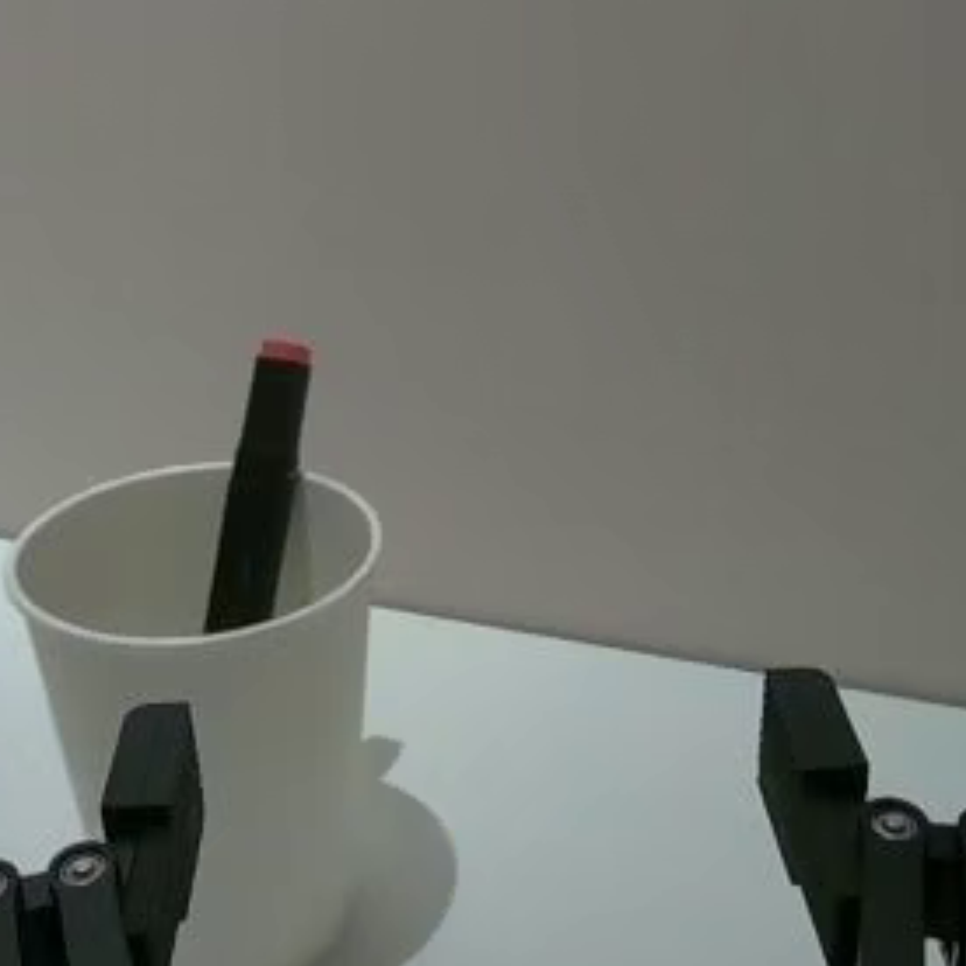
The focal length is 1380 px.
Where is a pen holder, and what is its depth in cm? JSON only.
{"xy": [110, 572], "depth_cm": 35.6}
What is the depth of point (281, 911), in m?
0.332
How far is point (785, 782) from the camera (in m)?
0.153
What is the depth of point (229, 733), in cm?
30.0
